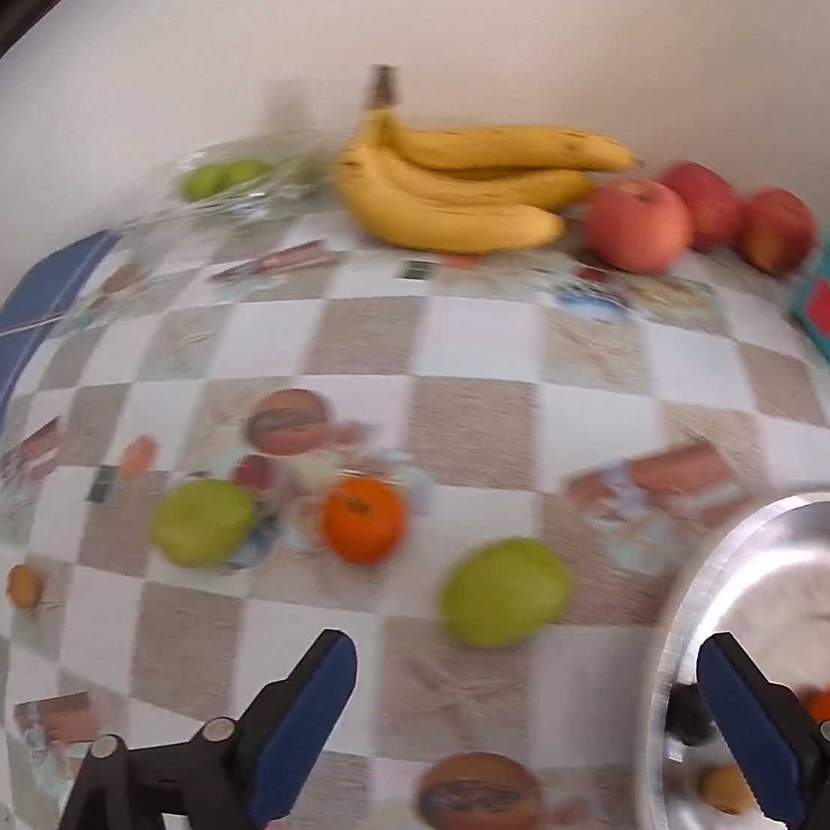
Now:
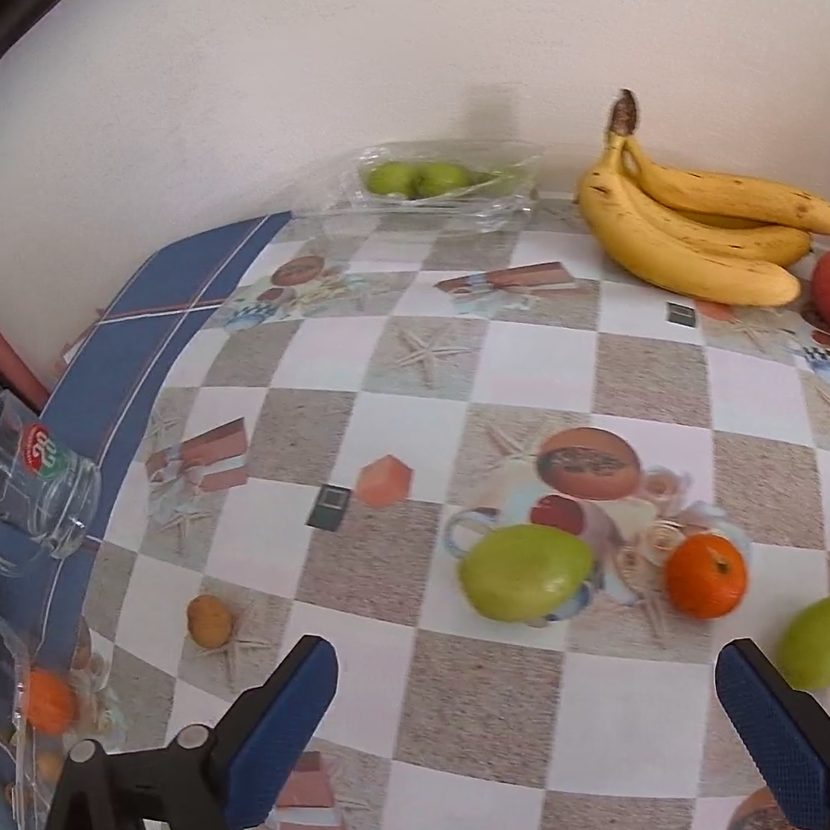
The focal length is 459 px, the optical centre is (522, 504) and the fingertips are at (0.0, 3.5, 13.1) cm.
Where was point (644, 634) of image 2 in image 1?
[314, 582]
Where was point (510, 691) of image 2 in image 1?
[203, 634]
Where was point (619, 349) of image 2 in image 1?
[341, 311]
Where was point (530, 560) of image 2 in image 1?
[192, 509]
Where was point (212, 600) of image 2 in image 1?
[24, 568]
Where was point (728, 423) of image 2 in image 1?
[434, 368]
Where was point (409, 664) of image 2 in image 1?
[139, 612]
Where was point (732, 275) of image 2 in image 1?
[472, 222]
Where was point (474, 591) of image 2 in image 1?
[163, 541]
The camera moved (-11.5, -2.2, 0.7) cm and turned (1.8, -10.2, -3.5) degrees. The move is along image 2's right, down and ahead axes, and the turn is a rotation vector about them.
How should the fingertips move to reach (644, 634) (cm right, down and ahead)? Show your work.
Match in image 1: (314, 582)
Lens distortion: too large to triangulate
Depth by eye ~ 19.3 cm
Right of the camera ~ 5.4 cm
Down from the camera ~ 5.8 cm
Offset = (right, down, depth) - fingertips = (5.4, 5.8, 19.3) - (0.0, 3.5, 13.1) = (5.4, 2.3, 6.2) cm
Between the fingers? no
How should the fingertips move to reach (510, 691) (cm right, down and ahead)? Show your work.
Match in image 1: (203, 634)
Lens distortion: too large to triangulate
Depth by eye ~ 18.4 cm
Right of the camera ~ -0.5 cm
Down from the camera ~ 8.0 cm
Offset = (right, down, depth) - fingertips = (-0.5, 8.0, 18.4) - (0.0, 3.5, 13.1) = (-0.5, 4.5, 5.3) cm
Between the fingers? no
